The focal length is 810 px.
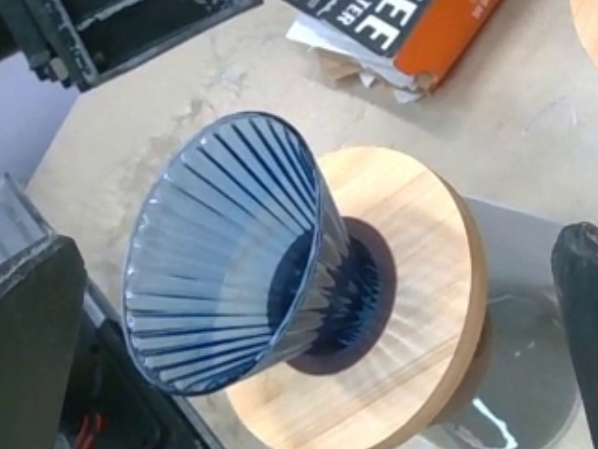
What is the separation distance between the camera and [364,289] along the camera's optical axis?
284mm

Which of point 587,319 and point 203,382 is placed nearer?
point 587,319

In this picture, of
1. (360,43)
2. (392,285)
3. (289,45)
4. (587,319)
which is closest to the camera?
(587,319)

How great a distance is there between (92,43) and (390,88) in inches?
9.10

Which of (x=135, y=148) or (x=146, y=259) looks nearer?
(x=146, y=259)

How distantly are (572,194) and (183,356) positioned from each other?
0.23 metres

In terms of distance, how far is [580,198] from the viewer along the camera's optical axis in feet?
1.32

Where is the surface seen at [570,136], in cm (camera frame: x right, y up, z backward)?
(14.2, 4.6, -41.9)

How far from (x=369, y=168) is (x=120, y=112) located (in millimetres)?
454

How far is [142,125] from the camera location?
2.254ft

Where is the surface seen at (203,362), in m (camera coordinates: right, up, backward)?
(-0.032, -0.047, -0.276)

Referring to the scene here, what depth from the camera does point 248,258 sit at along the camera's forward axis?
12.31 inches

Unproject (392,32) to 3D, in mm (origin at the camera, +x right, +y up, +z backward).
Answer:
(53, 109, -455)

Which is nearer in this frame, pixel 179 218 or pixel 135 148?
pixel 179 218

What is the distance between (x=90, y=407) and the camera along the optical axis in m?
0.58

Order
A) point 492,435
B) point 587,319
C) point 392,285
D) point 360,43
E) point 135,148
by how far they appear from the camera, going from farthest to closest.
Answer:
point 135,148
point 360,43
point 492,435
point 392,285
point 587,319

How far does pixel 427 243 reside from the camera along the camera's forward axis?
0.925 feet

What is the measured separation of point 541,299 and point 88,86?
237 mm

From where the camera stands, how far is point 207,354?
28.3cm

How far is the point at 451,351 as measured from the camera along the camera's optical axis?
0.26m

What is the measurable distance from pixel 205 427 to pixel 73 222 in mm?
264

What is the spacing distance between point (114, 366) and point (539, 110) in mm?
347

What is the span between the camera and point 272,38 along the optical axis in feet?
2.00
